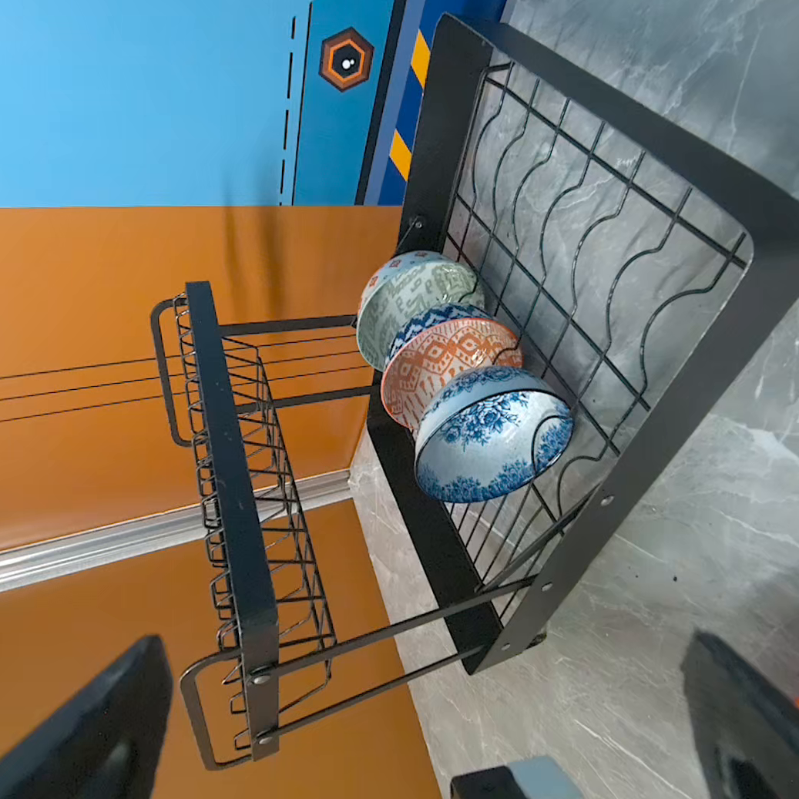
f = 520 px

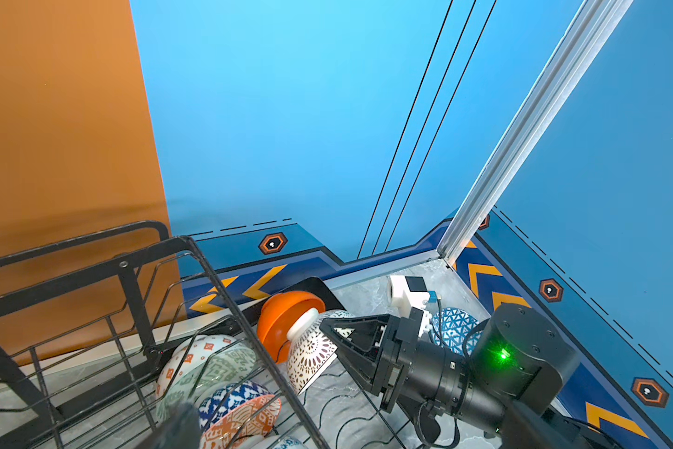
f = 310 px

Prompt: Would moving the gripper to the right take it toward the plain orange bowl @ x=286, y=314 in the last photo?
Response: No

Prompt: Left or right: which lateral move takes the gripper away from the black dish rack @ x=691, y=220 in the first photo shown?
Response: Left

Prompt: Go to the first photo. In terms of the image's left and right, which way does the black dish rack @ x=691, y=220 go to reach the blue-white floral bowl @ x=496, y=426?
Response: Left

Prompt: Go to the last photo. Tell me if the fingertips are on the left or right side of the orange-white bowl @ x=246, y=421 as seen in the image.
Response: Right

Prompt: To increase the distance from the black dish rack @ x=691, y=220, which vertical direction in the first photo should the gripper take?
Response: Down

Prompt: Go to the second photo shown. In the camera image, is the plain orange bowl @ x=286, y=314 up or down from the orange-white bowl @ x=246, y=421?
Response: Up

